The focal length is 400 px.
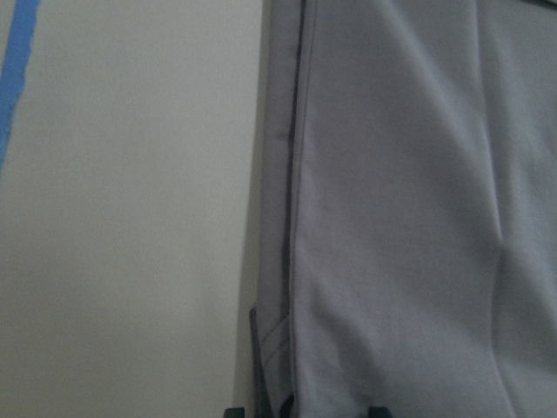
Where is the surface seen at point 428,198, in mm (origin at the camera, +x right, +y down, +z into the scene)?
(74, -6, 201)

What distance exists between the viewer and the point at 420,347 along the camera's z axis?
0.590ft

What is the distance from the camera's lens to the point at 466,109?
21.6 centimetres

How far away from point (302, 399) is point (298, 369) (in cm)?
1.1

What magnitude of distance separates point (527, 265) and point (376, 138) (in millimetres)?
99

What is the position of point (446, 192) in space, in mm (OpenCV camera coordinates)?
(84, -10, 204)

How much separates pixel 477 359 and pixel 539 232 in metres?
0.074

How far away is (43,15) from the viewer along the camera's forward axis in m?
0.184

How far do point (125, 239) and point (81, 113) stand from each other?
59 mm

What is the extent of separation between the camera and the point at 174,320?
0.544 ft

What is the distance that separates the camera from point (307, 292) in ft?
0.584

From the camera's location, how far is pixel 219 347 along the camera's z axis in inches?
6.56

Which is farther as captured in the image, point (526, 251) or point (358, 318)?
point (526, 251)

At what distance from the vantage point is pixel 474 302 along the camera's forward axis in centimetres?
19.3

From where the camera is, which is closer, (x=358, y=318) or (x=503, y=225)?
(x=358, y=318)

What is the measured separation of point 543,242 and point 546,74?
0.101 metres

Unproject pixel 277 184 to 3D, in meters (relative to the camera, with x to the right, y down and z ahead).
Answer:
(-0.001, -0.013, 0.187)

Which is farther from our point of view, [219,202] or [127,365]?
[219,202]

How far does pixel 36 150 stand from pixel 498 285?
8.64 inches

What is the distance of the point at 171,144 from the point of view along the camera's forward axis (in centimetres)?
18.2

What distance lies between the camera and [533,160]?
21.7 cm
